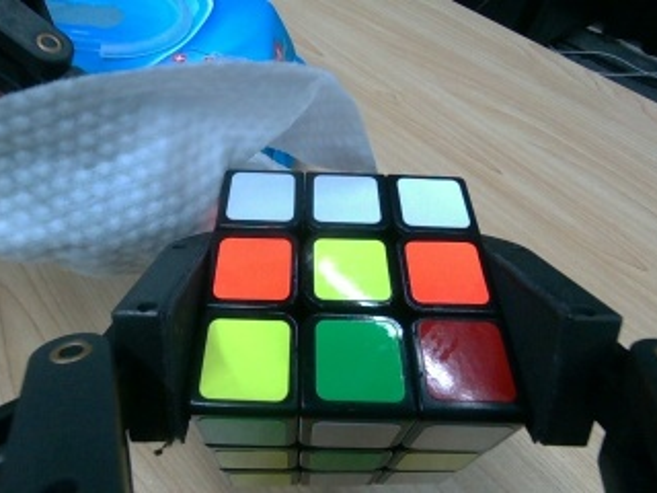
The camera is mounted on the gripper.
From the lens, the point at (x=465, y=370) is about 70 mm away.
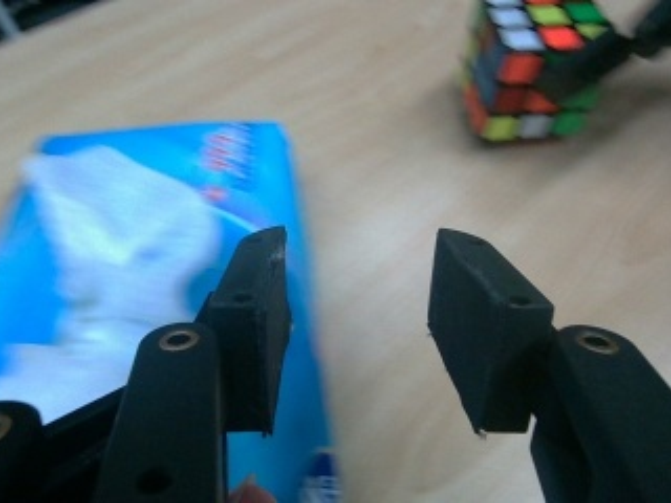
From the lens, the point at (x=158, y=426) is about 54 mm away.
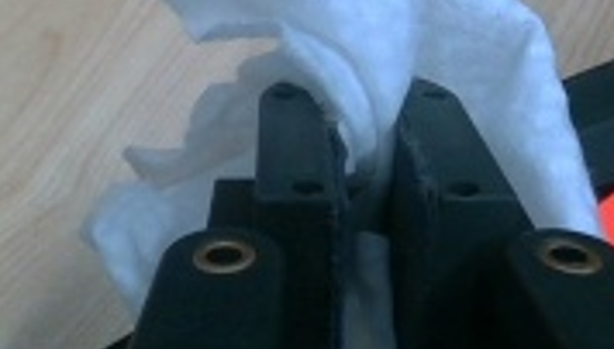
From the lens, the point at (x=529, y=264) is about 70 mm away.
